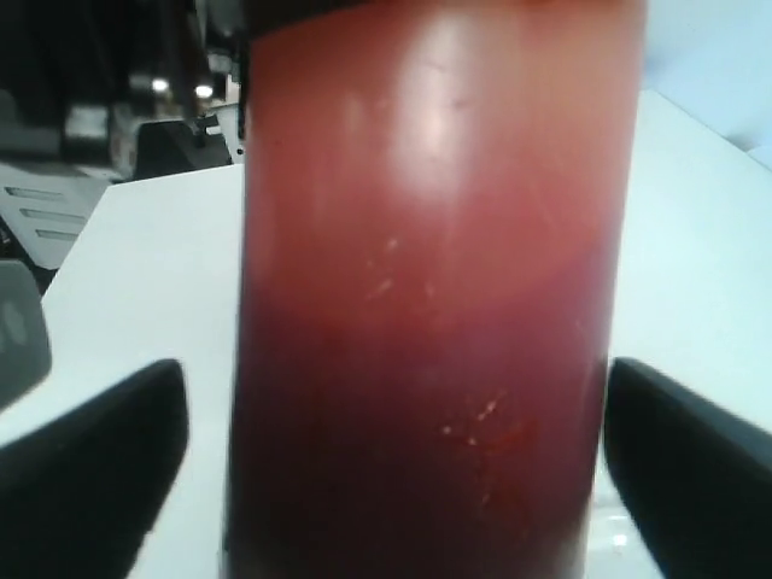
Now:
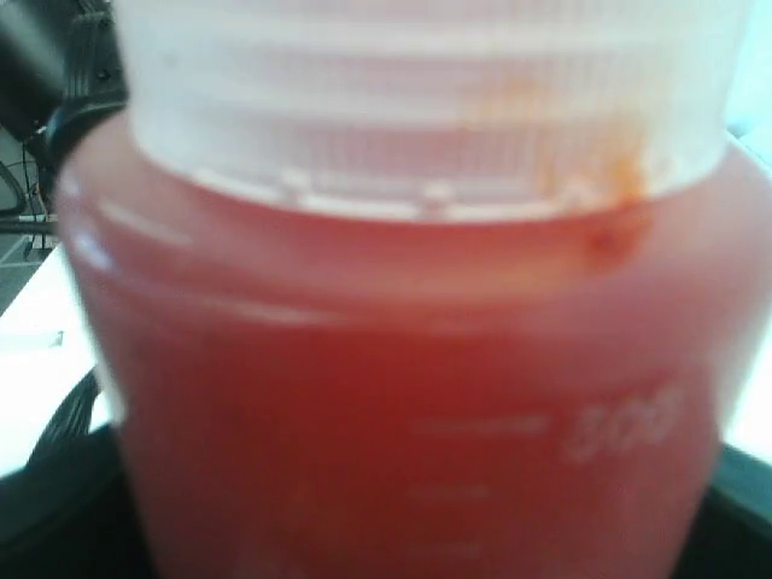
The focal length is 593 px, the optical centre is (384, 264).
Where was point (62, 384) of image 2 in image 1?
out of view
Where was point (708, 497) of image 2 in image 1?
on the gripper
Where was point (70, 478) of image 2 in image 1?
on the gripper
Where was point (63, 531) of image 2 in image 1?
on the gripper
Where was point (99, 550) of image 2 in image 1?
on the gripper
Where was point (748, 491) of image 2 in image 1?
on the gripper
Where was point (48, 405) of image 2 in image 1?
out of view
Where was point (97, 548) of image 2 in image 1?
on the gripper
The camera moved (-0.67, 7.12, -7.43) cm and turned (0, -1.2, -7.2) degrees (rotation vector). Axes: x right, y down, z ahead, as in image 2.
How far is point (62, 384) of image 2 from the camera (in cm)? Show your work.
Same point in image 1: out of view, so can't triangulate
Depth ≈ 40.7 cm
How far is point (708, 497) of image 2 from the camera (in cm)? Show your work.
Same point in image 1: it moves with the camera, so can't triangulate
Depth ≈ 6.9 cm
